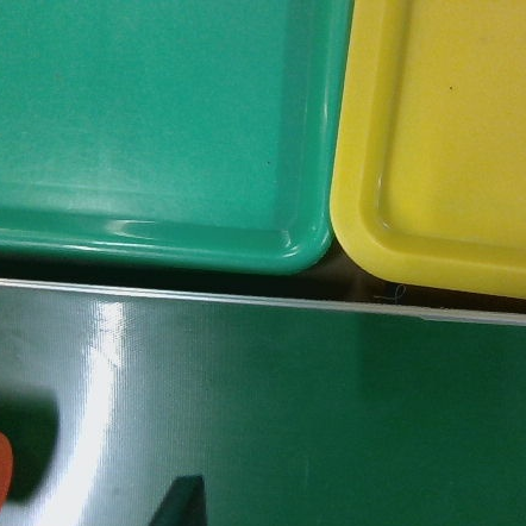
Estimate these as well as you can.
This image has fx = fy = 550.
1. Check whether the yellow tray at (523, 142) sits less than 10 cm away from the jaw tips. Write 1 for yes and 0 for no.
0
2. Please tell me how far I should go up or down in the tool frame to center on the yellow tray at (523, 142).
up: 11.6 cm
